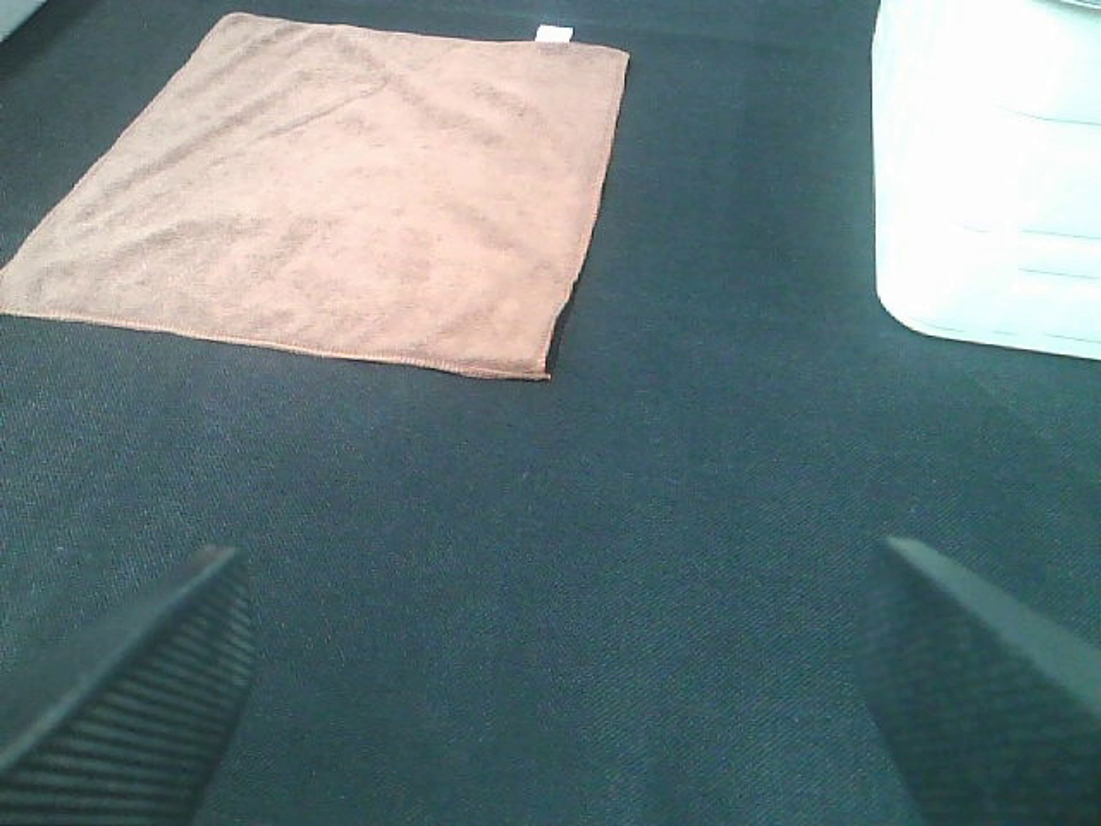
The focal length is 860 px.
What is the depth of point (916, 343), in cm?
46.6
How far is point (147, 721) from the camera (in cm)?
9.0
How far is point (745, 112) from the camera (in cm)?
60.0
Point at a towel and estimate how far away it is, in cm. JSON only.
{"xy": [331, 190], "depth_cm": 54.8}
